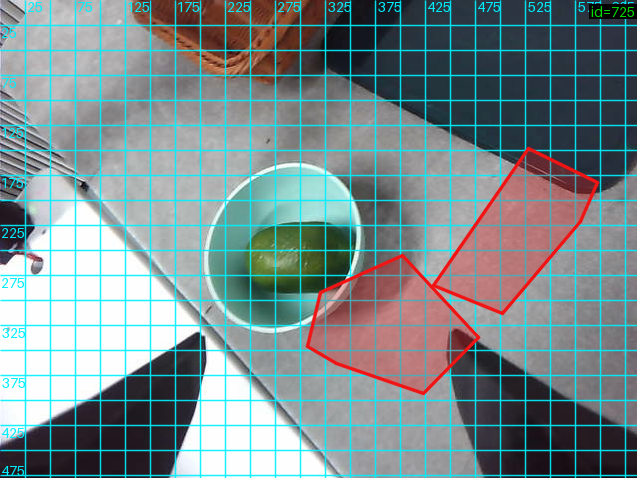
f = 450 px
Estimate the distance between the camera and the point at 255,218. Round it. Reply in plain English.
It's roughly 0.36 meters from the lens.
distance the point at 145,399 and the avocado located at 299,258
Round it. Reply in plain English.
The distance is about 0.22 meters.
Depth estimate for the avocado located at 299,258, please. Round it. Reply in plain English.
0.30 meters or so.
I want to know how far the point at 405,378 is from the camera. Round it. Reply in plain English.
That's 0.31 meters.
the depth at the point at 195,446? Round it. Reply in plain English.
I'd estimate 0.35 meters.
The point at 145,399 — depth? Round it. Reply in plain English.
About 0.09 meters from the camera.
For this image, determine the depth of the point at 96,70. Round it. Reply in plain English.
I'd say 0.54 meters.
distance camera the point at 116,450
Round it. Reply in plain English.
About 0.08 meters from the camera.
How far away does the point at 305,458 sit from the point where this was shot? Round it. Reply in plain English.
About 0.32 meters.
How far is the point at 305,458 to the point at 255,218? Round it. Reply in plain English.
approx 0.18 meters
